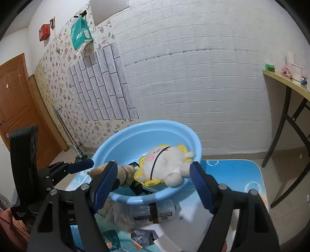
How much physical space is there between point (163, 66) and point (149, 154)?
0.584 metres

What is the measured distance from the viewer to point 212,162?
29.1 centimetres

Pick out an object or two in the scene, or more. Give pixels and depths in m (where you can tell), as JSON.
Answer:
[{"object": "light blue basin", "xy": [124, 139], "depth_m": 0.352}, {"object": "yellow knitted collar", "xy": [154, 183], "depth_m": 0.185}, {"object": "brown plush", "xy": [124, 172], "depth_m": 0.217}, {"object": "wooden door", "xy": [15, 108]}]

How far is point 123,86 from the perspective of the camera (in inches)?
30.44

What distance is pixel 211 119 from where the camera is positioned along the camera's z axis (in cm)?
71.7

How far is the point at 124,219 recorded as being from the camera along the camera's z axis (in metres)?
0.160

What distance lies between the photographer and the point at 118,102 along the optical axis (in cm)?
86.9

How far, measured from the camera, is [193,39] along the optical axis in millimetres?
469

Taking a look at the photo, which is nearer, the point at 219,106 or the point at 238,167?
the point at 238,167

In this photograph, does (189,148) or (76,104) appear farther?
(76,104)

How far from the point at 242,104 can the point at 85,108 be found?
1299mm

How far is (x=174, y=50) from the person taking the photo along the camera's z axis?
1.784 ft

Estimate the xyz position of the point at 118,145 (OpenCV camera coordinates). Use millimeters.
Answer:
(-103, 43, 340)

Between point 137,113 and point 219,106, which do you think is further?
point 137,113

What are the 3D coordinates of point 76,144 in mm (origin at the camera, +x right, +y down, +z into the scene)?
(-955, 171, 1233)

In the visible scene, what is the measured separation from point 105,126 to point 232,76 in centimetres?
109.3

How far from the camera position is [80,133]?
1307 millimetres

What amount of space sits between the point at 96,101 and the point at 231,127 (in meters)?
1.077
